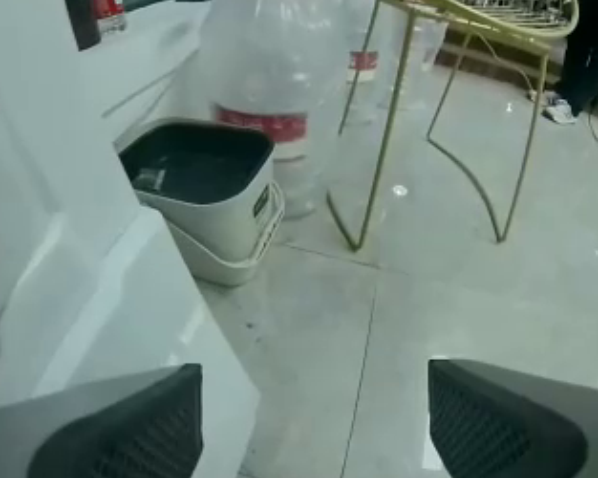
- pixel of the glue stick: not in the image
- black-and-white bucket visible: yes
